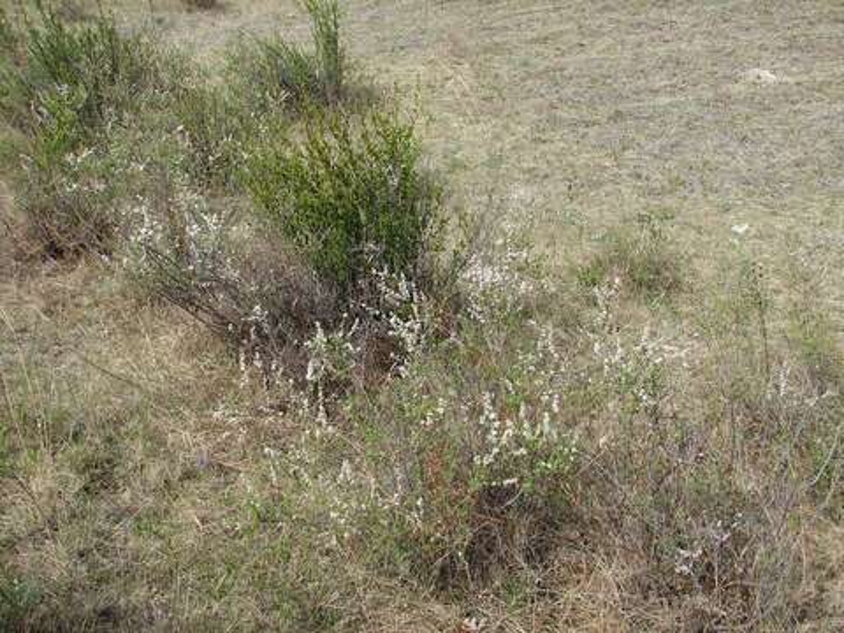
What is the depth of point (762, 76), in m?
6.195
